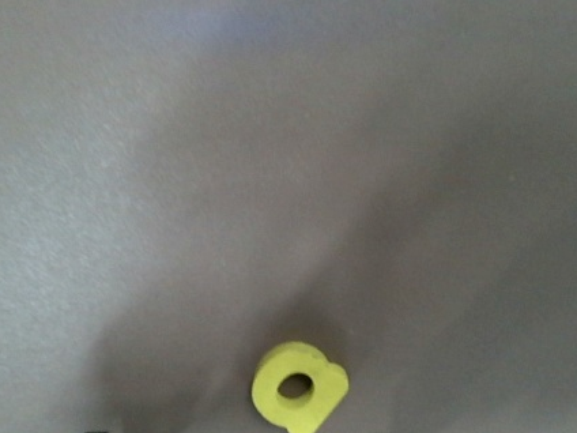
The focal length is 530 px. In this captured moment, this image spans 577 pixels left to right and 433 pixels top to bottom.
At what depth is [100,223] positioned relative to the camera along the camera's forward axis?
0.15 meters

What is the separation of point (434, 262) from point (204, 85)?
3.33 inches

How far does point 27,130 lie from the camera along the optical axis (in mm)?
149

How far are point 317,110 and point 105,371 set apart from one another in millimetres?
100

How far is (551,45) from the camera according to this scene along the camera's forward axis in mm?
154

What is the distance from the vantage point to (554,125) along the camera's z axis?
0.514 feet

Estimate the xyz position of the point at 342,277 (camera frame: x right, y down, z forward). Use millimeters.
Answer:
(16, 18, 158)

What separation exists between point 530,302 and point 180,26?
0.431ft

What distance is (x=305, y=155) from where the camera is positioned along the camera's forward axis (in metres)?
0.15

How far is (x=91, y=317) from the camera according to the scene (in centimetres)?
15.5

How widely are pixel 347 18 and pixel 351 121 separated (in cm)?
2.8

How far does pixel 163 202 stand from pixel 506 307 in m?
0.11

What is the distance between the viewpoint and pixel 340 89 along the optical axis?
152 mm

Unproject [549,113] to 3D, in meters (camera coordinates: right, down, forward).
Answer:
(0.076, -0.030, 0.156)

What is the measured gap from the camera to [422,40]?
5.99 inches

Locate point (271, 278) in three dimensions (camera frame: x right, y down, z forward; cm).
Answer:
(-0.5, 1.9, 15.7)

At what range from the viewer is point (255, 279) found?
0.16 meters

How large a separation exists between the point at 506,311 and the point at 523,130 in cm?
5.5
